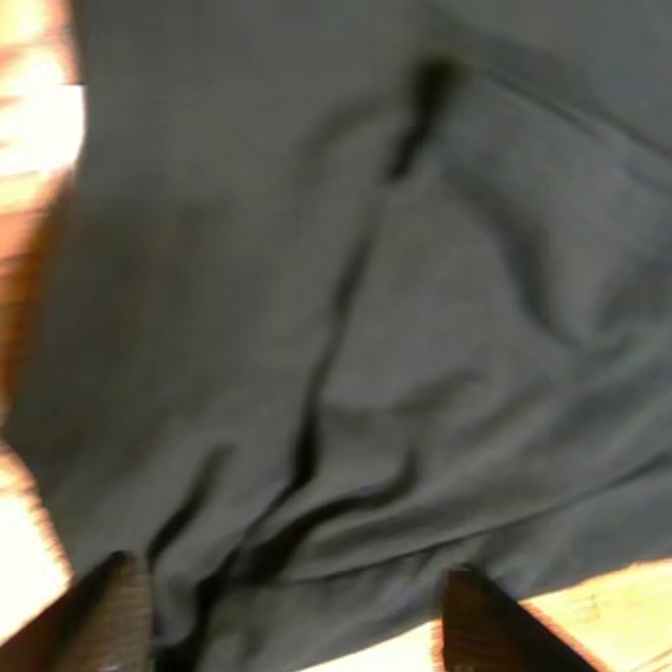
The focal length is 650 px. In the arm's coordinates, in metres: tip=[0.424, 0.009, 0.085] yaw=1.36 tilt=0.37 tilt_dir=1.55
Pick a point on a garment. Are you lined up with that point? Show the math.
Garment: at (443, 339)
Where the gripper would land: (171, 359)
Error right in the image ≈ 0.086 m
Error up in the image ≈ -0.004 m
Image right, in the arm's axes = (cos(yaw), sin(yaw)) = (cos(1.36), sin(1.36)) = (0.209, 0.978)
Image up, in the arm's axes = (-sin(yaw), cos(yaw)) = (-0.978, 0.209)
Move = error right * image right + error up * image up = 0.086 * (0.209, 0.978) + (-0.004) * (-0.978, 0.209) = (0.022, 0.083) m
Goal = tip + move = (0.424, 0.009) + (0.022, 0.083) = (0.446, 0.092) m
Distance to move = sqrt(0.022^2 + 0.083^2) = 0.086 m
Lined up (within 0.02 m)? 0.086 >= 0.02, so no
